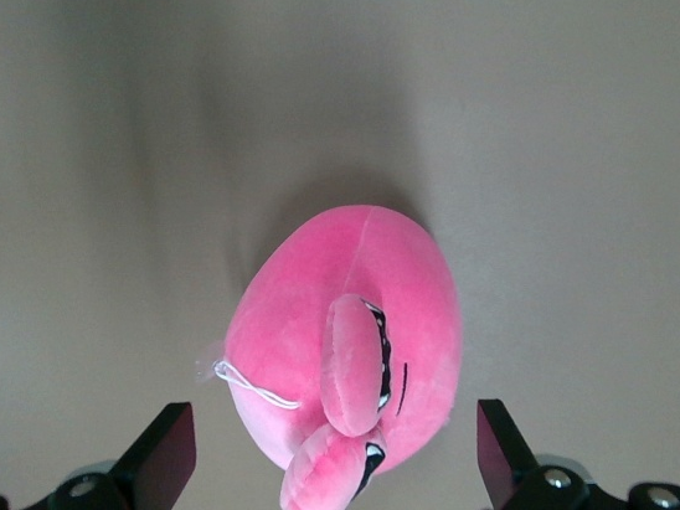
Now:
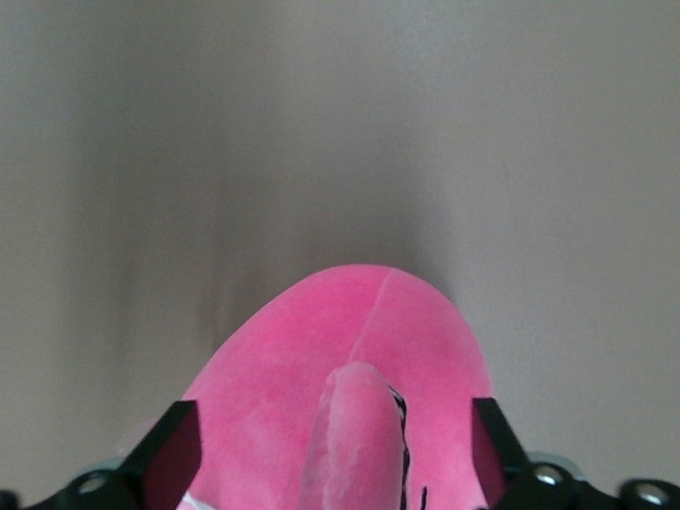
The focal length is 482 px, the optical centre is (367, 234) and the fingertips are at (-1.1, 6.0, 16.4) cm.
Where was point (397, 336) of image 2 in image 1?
[378, 267]
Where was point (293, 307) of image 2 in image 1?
[299, 250]
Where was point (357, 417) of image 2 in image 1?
[350, 332]
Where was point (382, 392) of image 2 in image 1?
[365, 314]
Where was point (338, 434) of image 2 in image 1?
[339, 343]
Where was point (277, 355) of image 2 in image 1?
[293, 288]
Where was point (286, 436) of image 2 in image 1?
[307, 342]
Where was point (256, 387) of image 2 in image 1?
[283, 312]
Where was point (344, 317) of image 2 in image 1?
[337, 256]
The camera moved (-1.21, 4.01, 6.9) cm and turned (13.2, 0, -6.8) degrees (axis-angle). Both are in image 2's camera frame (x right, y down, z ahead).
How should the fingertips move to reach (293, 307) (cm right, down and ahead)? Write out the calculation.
In image 1: (299, 250)
Lens distortion: small
Corrected for the turn = (299, 250) rotated by (-13.2, 0, 6.8) degrees = (289, 355)
Disparity in y = 355 - 307 = 48 px
Pixels from centre = 355 - 234 = 121 px
Depth = (focal length * move down - pixels from centre * move ahead) / disparity = (482 * 4.01 - 121 * 6.9) / 48 = (1932.82 - 834.9) / 48 = 1097.92 / 48 = 22.9 cm
Right of the camera = (x - centre x) * depth / focal length = (293 - 367) * 22.9 / 482 = -3.5 cm
Down from the camera = (y - centre y) * depth / focal length = (307 - 234) * 22.9 / 482 = 3.5 cm
From the fingertips = (right, down, depth) - fingertips = (-3.5, 3.5, 22.9) - (-1.1, 6.0, 16.4) = (-2.4, -2.5, 6.5) cm
Would closing now pinch that exact spot? no
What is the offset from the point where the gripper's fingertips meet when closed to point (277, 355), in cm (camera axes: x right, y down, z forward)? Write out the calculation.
In image 1: (293, 288)
Lens distortion: small
Corrected for the turn = (293, 288) rotated by (-13.2, 0, 6.8) degrees = (276, 395)
Disparity in y = 395 - 355 = 40 px
Pixels from centre = 395 - 234 = 161 px
Depth = (focal length * move down - pixels from centre * move ahead) / disparity = (482 * 4.01 - 161 * 6.9) / 40 = (1932.82 - 1110.9) / 40 = 821.92 / 40 = 20.5 cm
Right of the camera = (x - centre x) * depth / focal length = (277 - 367) * 20.5 / 482 = -3.8 cm
Down from the camera = (y - centre y) * depth / focal length = (355 - 234) * 20.5 / 482 = 5.1 cm
From the fingertips = (right, down, depth) - fingertips = (-3.8, 5.1, 20.5) - (-1.1, 6.0, 16.4) = (-2.7, -0.9, 4.1) cm
Would closing now pinch that exact spot? no
